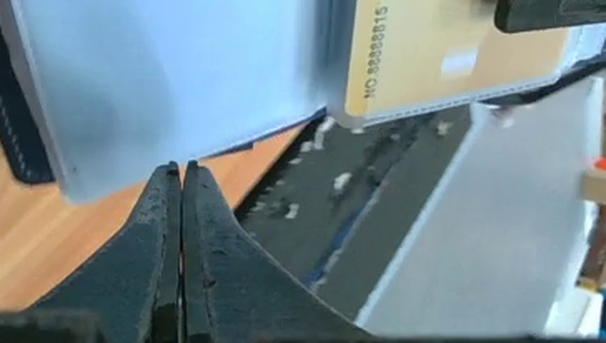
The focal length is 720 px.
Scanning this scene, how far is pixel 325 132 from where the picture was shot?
328 mm

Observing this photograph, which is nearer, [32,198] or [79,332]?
[79,332]

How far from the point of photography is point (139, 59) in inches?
5.18

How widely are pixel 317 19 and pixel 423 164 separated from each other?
28.1 centimetres

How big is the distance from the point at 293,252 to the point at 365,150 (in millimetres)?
71

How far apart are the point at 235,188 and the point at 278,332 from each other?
0.662ft

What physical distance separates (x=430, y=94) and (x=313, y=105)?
0.028m

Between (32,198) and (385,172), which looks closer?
(32,198)

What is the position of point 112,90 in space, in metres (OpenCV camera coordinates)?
(-0.036, -0.015, 0.132)

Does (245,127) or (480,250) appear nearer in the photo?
(245,127)

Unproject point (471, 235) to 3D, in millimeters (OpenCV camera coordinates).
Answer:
(117, 44, 543)

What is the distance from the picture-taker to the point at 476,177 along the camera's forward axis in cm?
52.6

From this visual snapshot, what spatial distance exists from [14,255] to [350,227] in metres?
0.200

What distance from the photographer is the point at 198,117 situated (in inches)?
5.85

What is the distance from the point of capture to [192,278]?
0.090 metres

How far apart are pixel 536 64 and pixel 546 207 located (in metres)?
0.587

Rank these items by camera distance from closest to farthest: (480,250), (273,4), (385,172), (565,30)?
(273,4), (565,30), (385,172), (480,250)

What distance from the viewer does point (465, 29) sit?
0.166m

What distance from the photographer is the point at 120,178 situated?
14.8 cm

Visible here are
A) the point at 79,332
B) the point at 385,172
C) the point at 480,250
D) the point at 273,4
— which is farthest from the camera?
the point at 480,250

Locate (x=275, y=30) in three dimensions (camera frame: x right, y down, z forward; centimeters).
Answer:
(-0.6, -3.0, 15.0)

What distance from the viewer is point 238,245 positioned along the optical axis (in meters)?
0.101

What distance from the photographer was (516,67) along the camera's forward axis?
0.180 meters
